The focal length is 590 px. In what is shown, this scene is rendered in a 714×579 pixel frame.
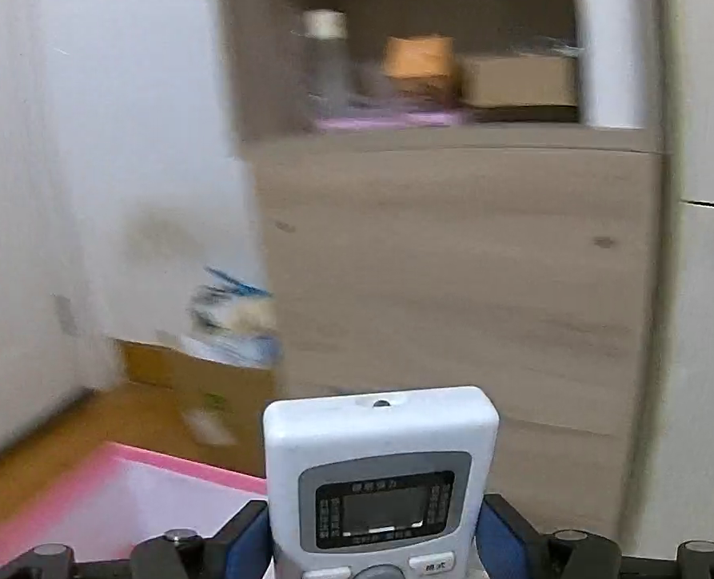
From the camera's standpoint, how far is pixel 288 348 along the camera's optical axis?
73.8 cm

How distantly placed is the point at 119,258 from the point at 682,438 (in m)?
1.30

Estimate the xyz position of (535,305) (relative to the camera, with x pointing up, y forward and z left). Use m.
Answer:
(-0.013, 0.558, -0.172)

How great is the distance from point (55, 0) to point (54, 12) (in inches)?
1.25

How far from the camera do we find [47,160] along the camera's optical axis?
1313 mm

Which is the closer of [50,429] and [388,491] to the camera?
[388,491]

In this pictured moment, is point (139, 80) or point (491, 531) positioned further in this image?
point (139, 80)

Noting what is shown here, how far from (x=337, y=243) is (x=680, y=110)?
0.38m

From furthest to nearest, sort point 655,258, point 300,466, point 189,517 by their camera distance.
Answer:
point 655,258 > point 189,517 > point 300,466

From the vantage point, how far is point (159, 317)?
141.0 cm

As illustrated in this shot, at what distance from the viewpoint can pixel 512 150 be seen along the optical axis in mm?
526

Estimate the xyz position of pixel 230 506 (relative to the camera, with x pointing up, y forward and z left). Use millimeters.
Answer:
(-129, 334, 77)

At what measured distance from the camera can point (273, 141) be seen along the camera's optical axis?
26.11 inches

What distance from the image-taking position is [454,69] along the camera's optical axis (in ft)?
2.27

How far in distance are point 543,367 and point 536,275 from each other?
9.7 cm

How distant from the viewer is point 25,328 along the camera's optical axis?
128.8cm

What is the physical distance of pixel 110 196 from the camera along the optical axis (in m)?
1.35

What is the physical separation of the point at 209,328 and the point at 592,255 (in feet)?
2.61

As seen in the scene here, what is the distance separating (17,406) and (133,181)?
0.61 meters

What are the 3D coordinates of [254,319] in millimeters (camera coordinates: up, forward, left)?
(-53, 1088, 189)

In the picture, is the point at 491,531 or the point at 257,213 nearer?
the point at 491,531

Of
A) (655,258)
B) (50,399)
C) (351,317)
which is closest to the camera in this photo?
(655,258)

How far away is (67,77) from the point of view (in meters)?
1.27
